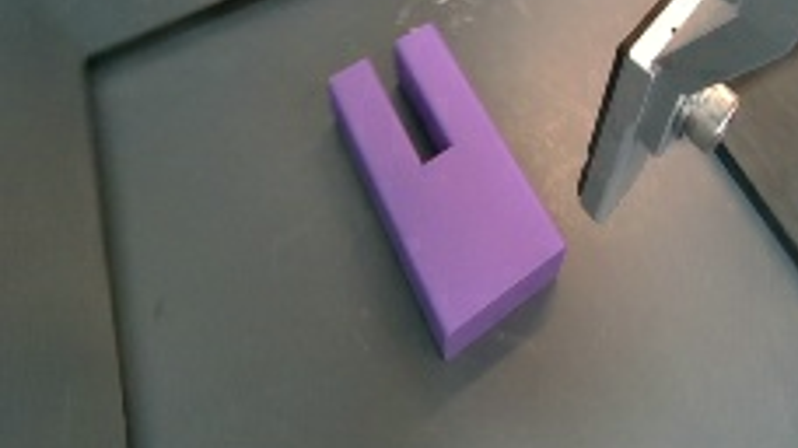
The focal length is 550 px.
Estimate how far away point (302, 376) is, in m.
0.20
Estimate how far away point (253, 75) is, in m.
0.26
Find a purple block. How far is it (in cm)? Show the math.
Position in the image: (470, 236)
Endpoints: (384, 219), (509, 156)
Apparent size = √((509 − 384)² + (219 − 156)²) = 140 px
Physical size ≈ 5.3 cm
Distance = focal length × physical size / apparent size = 550 × 5.3 / 140 = 20.8 cm
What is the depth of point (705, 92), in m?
0.11
